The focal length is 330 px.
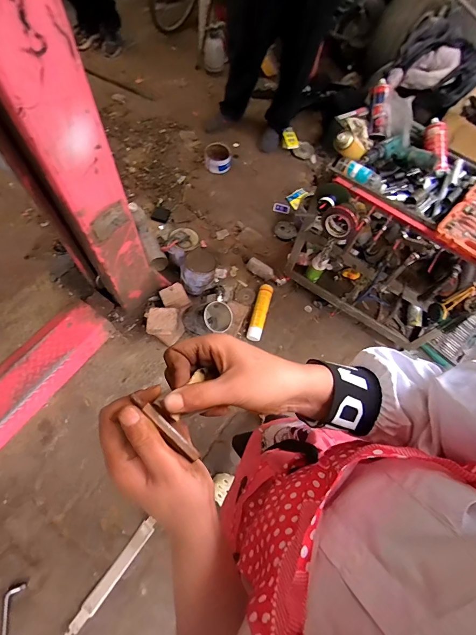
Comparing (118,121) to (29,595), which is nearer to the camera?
(29,595)

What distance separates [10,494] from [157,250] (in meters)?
1.162

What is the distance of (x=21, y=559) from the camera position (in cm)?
121.2

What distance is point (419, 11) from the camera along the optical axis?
166.6cm

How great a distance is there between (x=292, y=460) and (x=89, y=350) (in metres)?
1.225

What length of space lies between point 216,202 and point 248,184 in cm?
23.2

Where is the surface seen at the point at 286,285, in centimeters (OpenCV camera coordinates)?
(25.4, -16.6, 176.2)

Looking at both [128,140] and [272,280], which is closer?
[272,280]

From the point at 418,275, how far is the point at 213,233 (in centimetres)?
103.4

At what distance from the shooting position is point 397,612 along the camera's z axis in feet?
0.655

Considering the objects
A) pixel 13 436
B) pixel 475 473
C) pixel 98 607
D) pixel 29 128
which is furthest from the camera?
pixel 13 436

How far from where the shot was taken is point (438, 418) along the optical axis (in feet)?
1.040

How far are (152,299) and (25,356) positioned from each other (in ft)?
1.943

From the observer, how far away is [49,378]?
55.77 inches

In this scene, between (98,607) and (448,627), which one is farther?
(98,607)

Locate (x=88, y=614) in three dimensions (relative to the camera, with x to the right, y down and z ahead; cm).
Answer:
(-51.6, 102.5, 115.4)

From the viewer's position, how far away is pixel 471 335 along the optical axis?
5.320 ft

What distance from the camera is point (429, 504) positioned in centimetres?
21.9

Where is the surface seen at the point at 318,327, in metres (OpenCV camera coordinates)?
(0.403, 0.050, 1.676)

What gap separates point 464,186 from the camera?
108.2cm

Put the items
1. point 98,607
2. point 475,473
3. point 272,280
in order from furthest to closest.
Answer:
point 272,280 → point 98,607 → point 475,473

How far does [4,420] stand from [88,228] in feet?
2.982

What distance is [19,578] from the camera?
3.895ft
